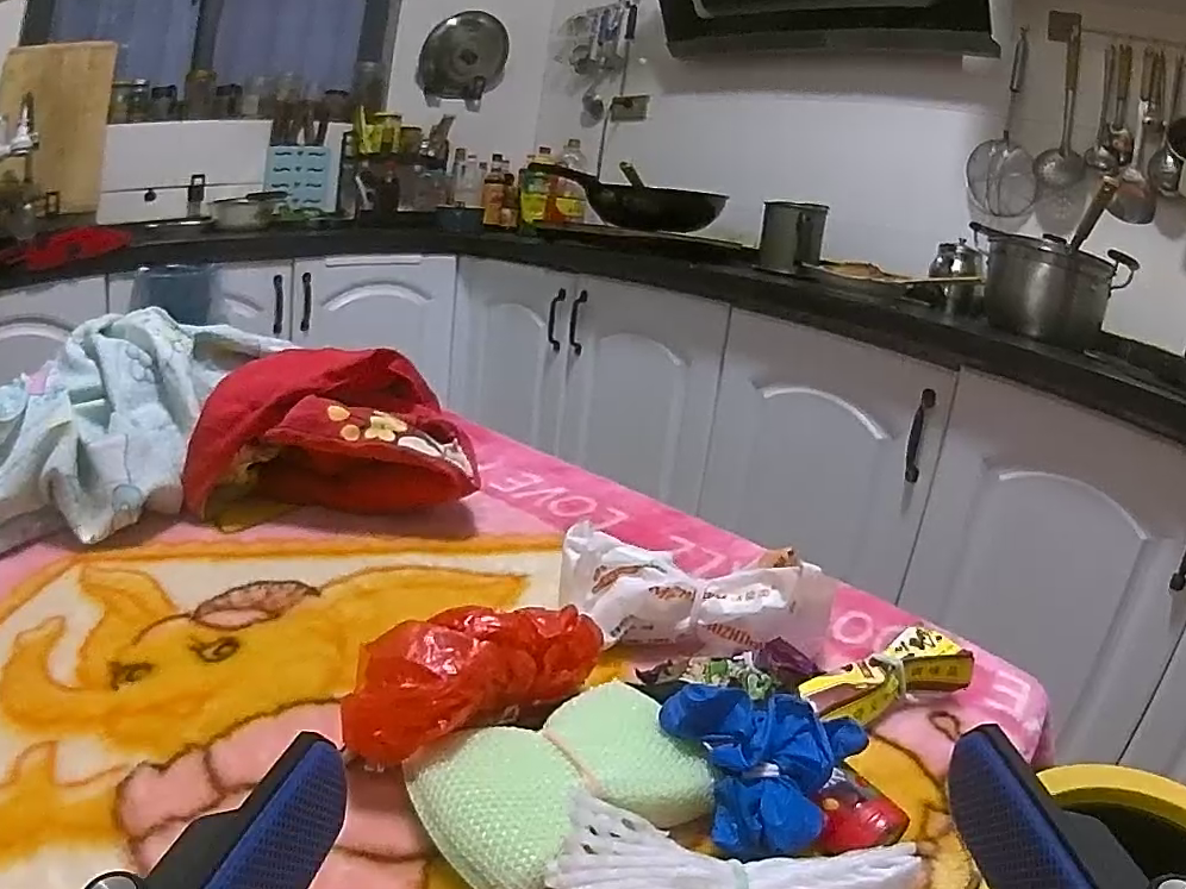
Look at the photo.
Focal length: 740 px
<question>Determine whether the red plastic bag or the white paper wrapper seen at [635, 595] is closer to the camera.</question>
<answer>red plastic bag</answer>
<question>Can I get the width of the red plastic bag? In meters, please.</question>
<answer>0.048</answer>
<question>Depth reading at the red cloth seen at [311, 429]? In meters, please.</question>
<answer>0.471</answer>
